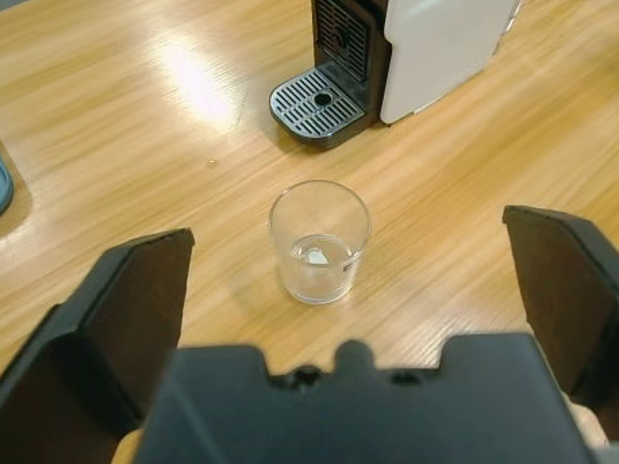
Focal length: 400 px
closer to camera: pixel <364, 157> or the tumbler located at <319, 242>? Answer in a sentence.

I'd say the tumbler located at <319, 242>.

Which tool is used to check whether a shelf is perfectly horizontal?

A spirit level

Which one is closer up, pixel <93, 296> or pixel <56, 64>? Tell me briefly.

Should be pixel <93, 296>.

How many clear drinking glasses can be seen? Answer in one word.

One

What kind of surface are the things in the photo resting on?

They are resting on a light brown wood-grain tabletop.

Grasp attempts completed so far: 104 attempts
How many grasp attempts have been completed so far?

So far, 104 grasp attempts have been completed.

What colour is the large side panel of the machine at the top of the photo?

White

